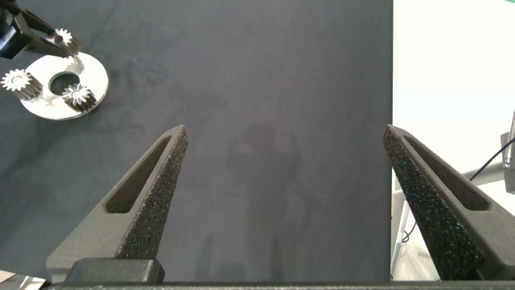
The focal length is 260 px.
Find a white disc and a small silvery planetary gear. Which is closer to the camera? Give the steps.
White disc: pixel (51, 67), depth ≈ 46.7 cm
Small silvery planetary gear: pixel (20, 83), depth ≈ 42.0 cm
Depths: 42.0 < 46.7
Closer to the camera: small silvery planetary gear
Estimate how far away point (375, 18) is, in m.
0.637
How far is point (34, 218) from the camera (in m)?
0.388
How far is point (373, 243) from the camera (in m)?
0.442
